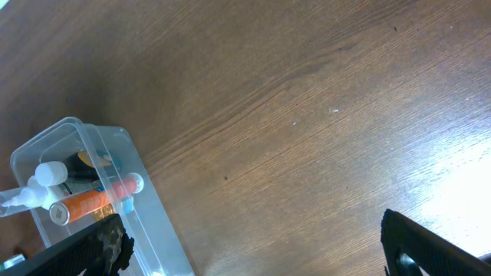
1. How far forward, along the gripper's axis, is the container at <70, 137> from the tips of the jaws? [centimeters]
24.2
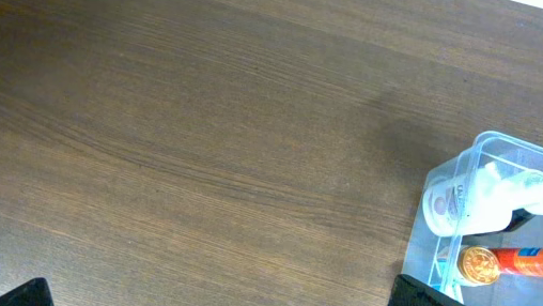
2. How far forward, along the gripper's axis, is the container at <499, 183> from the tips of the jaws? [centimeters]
22.0
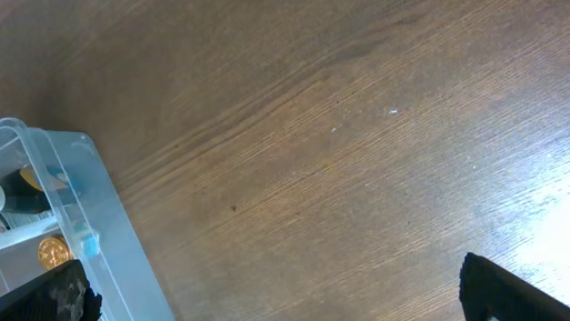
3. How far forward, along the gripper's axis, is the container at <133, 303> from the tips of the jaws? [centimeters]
18.4
